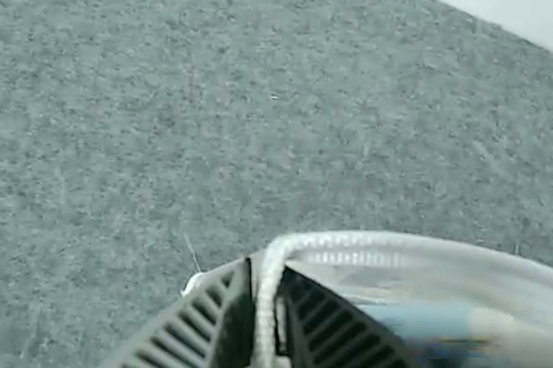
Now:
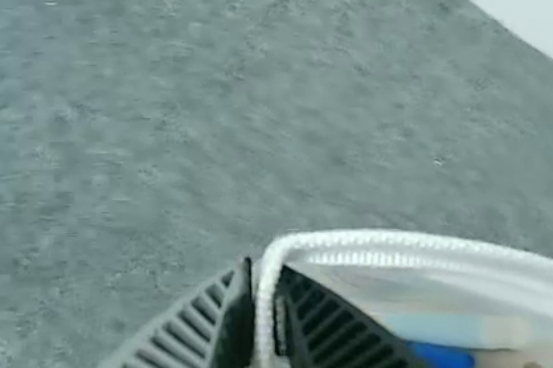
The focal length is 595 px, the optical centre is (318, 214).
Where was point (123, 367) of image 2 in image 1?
on the gripper
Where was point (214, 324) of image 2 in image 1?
on the gripper
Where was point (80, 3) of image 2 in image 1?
out of view
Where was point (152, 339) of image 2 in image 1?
on the gripper
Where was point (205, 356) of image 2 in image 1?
on the gripper
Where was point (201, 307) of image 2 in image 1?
on the gripper
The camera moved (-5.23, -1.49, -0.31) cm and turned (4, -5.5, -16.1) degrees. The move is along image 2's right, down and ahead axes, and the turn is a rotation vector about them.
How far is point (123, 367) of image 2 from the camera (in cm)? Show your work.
Match in image 1: it moves with the camera, so can't triangulate
Depth by eye ≈ 10.0 cm
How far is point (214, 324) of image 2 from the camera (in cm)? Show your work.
Match in image 1: it moves with the camera, so can't triangulate
Depth by eye ≈ 11.2 cm
